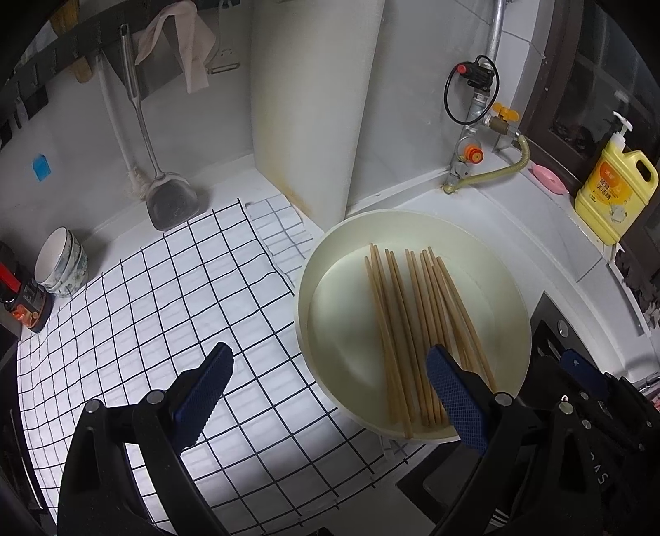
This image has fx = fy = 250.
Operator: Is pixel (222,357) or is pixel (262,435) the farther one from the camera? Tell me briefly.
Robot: Of pixel (222,357) and pixel (262,435), the more distant from the viewpoint is pixel (262,435).
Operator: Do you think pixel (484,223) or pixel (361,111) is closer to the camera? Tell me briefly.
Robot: Of pixel (484,223) and pixel (361,111), the shallower in depth is pixel (361,111).
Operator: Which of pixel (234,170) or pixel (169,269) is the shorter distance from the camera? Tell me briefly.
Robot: Of pixel (234,170) and pixel (169,269), the lower depth value goes to pixel (169,269).
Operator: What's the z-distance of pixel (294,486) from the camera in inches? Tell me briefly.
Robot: The z-distance from the camera to pixel (294,486) is 7.8 inches.
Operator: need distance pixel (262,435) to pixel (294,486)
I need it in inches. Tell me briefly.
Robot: The Euclidean distance from pixel (262,435) to pixel (294,486) measures 2.8 inches.
